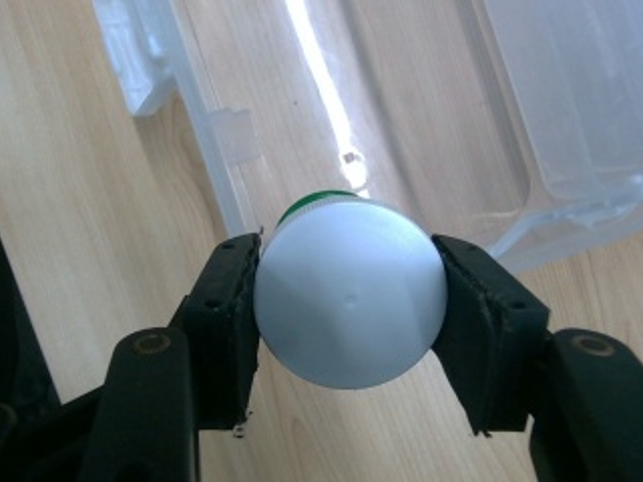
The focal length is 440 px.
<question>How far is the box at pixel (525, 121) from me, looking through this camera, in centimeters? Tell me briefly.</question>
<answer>In camera coordinates, the box at pixel (525, 121) has a depth of 28.4 cm.</answer>
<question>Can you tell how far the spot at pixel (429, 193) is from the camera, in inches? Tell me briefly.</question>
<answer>The distance between the lens and the spot at pixel (429, 193) is 11.0 in.</answer>
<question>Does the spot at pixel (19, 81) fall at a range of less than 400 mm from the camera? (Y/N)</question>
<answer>Y.</answer>
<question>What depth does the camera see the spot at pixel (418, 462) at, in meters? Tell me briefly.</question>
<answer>The z-distance from the camera to the spot at pixel (418, 462) is 0.280 m.</answer>
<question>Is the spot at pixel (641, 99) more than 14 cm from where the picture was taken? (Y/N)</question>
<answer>Y.</answer>
